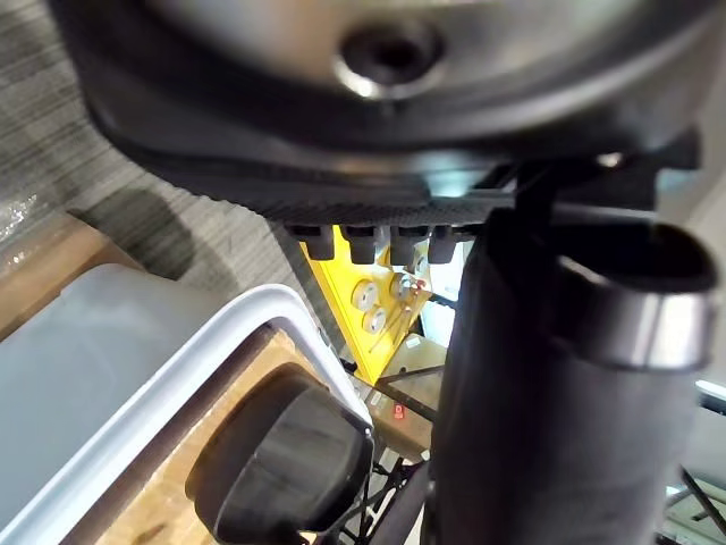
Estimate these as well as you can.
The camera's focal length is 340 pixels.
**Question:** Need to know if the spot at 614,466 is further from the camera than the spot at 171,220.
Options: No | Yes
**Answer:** No

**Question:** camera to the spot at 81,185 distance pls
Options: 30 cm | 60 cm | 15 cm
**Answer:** 60 cm

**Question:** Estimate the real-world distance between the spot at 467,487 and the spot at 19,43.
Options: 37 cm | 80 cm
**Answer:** 80 cm

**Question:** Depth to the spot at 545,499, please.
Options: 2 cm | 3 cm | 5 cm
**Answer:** 5 cm

